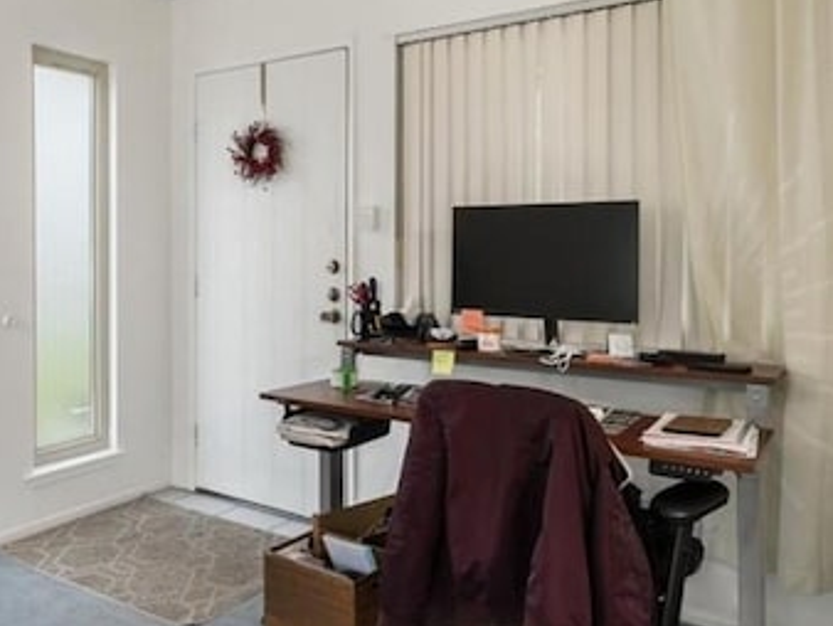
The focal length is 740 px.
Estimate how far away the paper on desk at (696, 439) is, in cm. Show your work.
Edge pixels: (642, 433), (759, 446)
Real size ≈ 33.2 cm
Apparent size = √((759 − 642)² + (446 − 433)²) = 118 px
Depth = focal length × real size / apparent size = 740 × 33.2 / 118 = 208.2 cm
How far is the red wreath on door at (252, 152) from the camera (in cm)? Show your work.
Edge pixels: (257, 121), (257, 183)
Real size ≈ 31.8 cm
Apparent size = 183 − 121 = 62 px
Depth = focal length × real size / apparent size = 740 × 31.8 / 62 = 379.5 cm
